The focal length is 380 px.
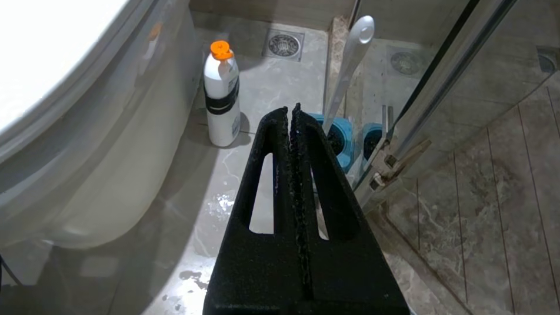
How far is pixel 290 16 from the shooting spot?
92.0 centimetres

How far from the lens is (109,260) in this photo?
2.140 ft

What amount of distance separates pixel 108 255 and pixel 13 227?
1.090ft

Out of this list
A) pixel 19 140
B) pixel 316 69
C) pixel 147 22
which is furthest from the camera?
pixel 316 69

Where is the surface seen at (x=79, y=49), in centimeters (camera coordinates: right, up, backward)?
(-18.1, 9.8, -32.6)

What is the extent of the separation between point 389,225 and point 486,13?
0.440m

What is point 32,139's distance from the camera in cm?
29.0

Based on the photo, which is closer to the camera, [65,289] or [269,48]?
[65,289]

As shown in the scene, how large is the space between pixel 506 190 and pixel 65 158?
27.27 inches

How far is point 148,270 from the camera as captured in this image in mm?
648

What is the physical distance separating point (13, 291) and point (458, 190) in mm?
790

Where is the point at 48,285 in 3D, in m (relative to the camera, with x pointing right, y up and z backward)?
(-0.399, -0.221, -0.634)

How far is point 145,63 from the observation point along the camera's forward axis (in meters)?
0.401

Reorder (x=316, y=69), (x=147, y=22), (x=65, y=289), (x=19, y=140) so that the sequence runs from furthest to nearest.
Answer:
(x=316, y=69), (x=65, y=289), (x=147, y=22), (x=19, y=140)

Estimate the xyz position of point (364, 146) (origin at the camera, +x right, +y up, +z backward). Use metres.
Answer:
(0.114, 0.017, -0.528)

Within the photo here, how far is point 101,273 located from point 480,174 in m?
0.689

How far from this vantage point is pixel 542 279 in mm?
616

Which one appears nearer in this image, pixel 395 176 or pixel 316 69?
pixel 395 176

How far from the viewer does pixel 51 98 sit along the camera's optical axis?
0.956ft

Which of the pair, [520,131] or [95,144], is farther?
[520,131]

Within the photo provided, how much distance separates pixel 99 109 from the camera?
34.7 centimetres

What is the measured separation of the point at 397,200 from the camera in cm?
66.7

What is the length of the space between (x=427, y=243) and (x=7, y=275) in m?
0.715
